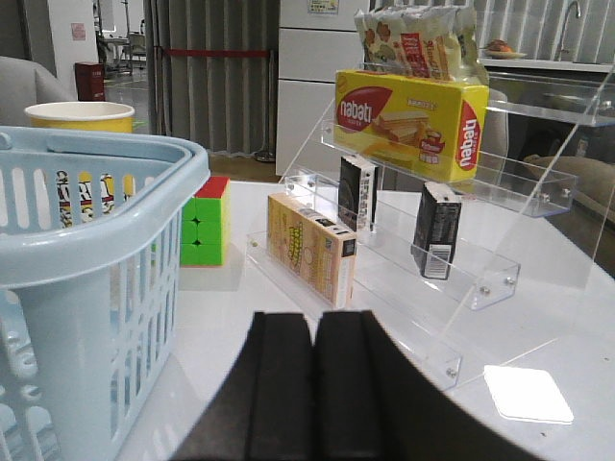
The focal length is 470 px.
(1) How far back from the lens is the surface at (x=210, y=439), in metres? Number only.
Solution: 0.072
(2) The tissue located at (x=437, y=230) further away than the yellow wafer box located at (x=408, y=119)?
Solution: Nope.
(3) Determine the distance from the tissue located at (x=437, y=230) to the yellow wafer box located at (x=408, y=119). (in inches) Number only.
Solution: 5.5
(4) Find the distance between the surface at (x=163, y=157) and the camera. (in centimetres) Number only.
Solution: 39.2
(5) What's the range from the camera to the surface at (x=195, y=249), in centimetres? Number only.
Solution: 57.1
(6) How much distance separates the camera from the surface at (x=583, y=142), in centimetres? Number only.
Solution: 38.6
